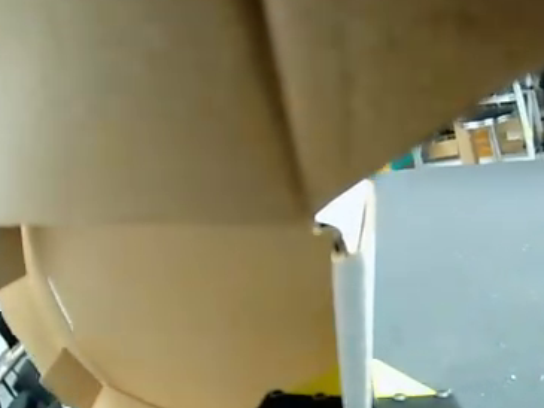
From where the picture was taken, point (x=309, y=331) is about 0.099m away.
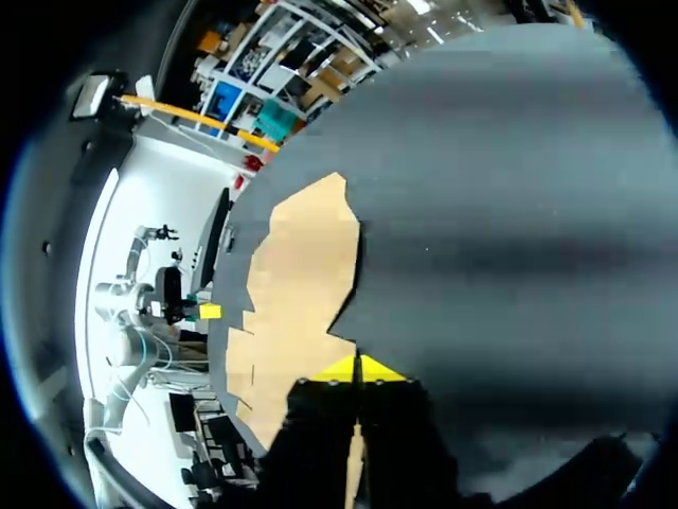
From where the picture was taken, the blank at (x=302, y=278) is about 0.259m away.
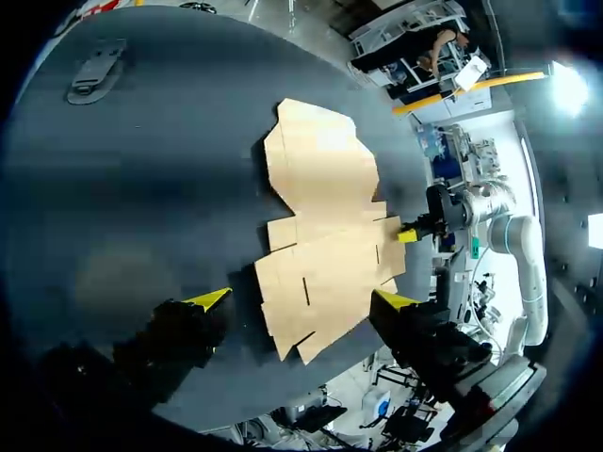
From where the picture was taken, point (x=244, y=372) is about 0.193m away.
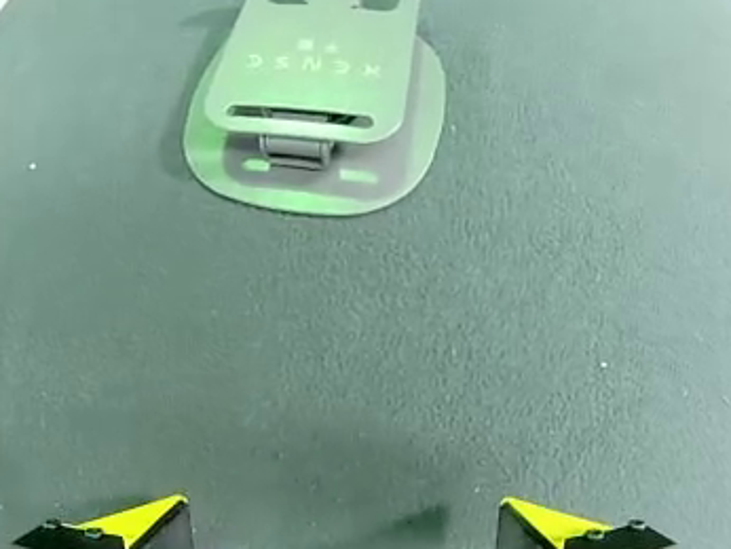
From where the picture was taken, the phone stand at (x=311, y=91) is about 0.119m away.
